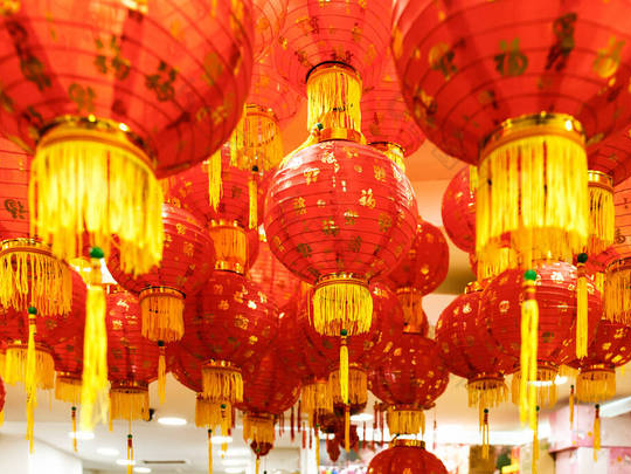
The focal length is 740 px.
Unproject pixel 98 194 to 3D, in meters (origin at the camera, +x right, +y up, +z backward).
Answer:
(-0.20, 0.04, -0.69)

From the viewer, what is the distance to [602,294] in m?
1.62

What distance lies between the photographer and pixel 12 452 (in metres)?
7.25

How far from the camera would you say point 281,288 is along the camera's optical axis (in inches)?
97.3

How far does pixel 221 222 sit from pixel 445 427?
17.4ft

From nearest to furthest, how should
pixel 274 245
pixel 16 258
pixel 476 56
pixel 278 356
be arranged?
pixel 476 56 → pixel 16 258 → pixel 274 245 → pixel 278 356

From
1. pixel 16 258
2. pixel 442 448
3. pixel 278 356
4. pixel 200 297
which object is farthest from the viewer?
pixel 442 448

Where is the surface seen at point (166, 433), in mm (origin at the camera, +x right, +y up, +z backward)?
(-1422, -1874, -7043)

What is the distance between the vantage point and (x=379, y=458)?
7.58 feet

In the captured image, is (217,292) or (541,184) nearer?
(541,184)

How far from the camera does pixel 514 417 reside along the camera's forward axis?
247 inches

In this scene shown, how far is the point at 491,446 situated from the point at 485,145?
22.0 ft

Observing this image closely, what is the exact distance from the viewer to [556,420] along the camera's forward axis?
6012mm

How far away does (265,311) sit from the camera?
1.78 meters

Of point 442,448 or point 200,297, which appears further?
point 442,448

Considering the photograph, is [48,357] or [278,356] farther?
[278,356]

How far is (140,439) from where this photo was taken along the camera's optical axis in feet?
24.5

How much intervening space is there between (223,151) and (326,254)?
0.54 m

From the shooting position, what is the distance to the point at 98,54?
657 millimetres

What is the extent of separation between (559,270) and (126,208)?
1.17m

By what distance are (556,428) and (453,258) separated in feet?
7.06

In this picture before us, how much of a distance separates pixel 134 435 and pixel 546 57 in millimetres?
7186

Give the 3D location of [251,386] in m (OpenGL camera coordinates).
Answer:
(-0.19, -0.46, -2.25)
